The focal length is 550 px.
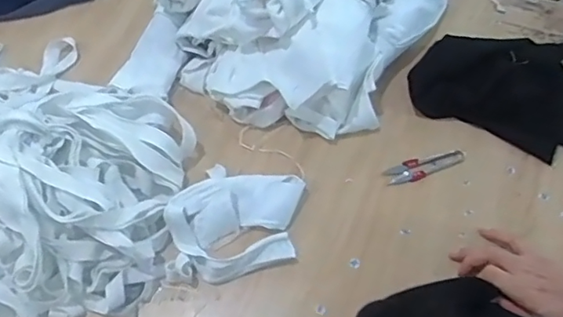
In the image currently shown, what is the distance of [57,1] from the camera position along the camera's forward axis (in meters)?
0.86

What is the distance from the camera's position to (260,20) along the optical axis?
0.65 meters

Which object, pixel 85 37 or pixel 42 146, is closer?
pixel 42 146

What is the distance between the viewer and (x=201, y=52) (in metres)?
0.76

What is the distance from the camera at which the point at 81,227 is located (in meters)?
0.59

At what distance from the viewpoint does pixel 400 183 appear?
657 millimetres

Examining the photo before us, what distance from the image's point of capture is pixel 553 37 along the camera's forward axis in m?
0.75

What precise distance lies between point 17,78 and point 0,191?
0.24 m

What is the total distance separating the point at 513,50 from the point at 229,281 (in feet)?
1.50

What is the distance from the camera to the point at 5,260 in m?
0.58

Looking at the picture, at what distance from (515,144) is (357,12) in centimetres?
25.2

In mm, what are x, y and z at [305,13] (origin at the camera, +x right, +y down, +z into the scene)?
(28, -170, 642)

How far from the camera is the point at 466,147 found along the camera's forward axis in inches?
26.41

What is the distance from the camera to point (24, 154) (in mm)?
576

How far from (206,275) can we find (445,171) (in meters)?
0.31

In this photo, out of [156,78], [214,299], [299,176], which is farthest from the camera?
[156,78]

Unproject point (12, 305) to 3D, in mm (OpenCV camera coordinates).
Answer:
(-281, 154, 571)

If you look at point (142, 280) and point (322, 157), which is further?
point (322, 157)

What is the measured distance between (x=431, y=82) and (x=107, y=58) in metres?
0.47

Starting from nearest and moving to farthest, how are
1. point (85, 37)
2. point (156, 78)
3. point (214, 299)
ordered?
1. point (214, 299)
2. point (156, 78)
3. point (85, 37)

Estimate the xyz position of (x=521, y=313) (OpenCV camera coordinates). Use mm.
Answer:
(237, 153, 539)

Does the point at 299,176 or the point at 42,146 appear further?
the point at 299,176

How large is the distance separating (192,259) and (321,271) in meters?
0.14
